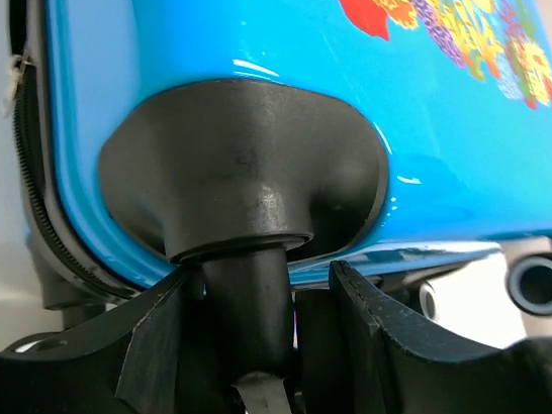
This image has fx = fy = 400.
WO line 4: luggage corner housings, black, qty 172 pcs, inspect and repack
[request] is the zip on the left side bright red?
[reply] no, it's black
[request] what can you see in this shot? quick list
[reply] A glossy blue case with a multicoloured print, a black moulded corner fitting, a zip, round black parts and black gripper fingers.
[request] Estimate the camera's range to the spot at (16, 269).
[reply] Looks like 25.8 cm.
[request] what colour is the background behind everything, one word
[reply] White
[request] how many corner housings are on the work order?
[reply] The work order lists 172 pcs.
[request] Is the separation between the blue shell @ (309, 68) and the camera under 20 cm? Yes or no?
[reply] Yes.
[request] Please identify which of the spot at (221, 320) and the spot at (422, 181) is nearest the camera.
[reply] The spot at (221, 320) is nearer the lens.
